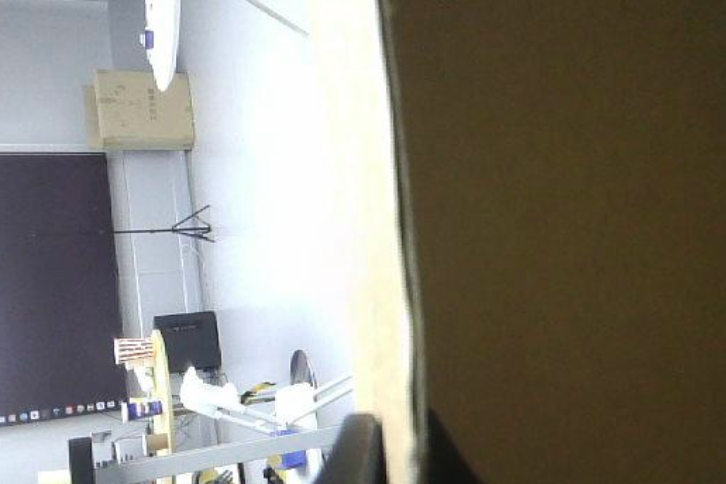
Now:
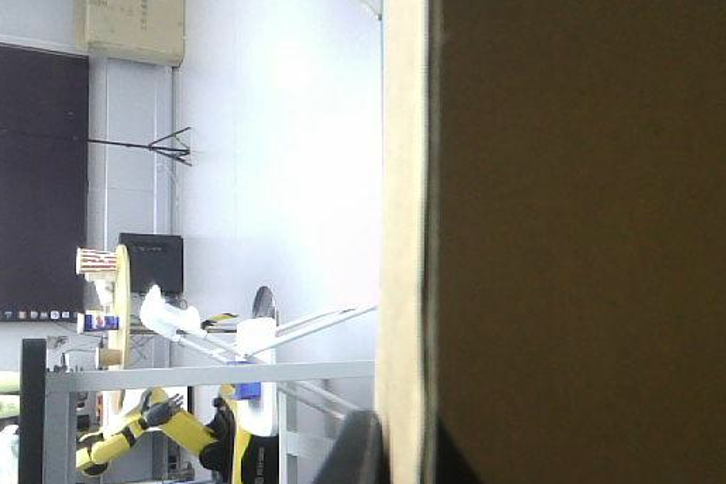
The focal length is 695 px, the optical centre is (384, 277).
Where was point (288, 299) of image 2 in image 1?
[322, 361]
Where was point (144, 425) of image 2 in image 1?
out of view
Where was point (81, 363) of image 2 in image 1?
[130, 451]
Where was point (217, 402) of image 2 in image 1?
[267, 473]
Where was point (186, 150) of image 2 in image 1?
[208, 227]
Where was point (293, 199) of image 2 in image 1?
[315, 261]
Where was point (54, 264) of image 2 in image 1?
[93, 357]
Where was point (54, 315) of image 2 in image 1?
[100, 406]
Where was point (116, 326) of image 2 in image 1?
[159, 411]
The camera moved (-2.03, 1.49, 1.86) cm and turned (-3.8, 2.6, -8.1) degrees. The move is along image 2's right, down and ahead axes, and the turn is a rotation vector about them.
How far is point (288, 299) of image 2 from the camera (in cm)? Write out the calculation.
Match in image 1: (322, 361)
Lens distortion: small
Corrected for the turn = (322, 361) rotated by (3.8, -2.6, 8.1) degrees = (283, 303)
Disparity in x = 283 - 288 = -5 px, too small to triangulate
Depth ≈ 319.3 cm
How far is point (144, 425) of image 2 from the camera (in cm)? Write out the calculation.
Match in image 1: out of view, so can't triangulate
Depth ≈ 310.6 cm
